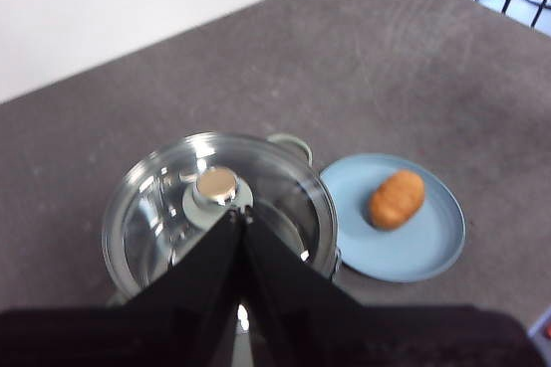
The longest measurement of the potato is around 9.0cm.
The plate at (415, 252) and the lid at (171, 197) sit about 31.7cm from each other.
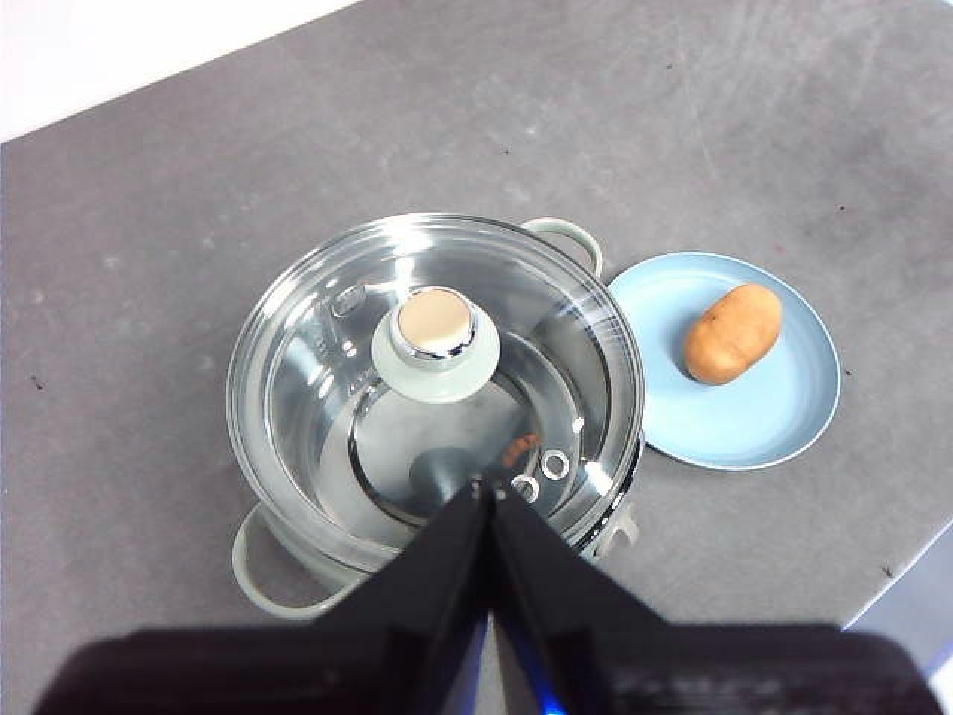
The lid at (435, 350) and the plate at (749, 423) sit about 30.2cm from each other.
